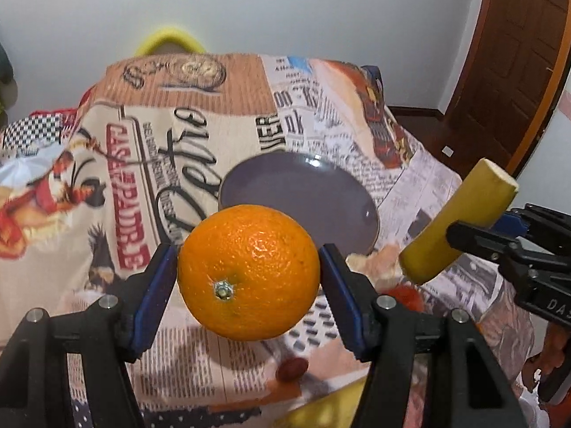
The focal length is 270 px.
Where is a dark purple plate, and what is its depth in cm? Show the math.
Location: (303, 186)
Edge pixels: (232, 168), (379, 225)
Span in pixels = √((379 - 232)² + (225 - 168)²) = 158 px
Physical span ≈ 19.5 cm
Depth = focal length × physical span / span in pixels = 270 × 19.5 / 158 = 33.3 cm
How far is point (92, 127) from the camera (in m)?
0.348
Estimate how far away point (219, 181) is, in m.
0.355
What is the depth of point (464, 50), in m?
1.399
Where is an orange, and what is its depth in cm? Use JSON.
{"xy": [249, 271], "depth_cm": 9.6}
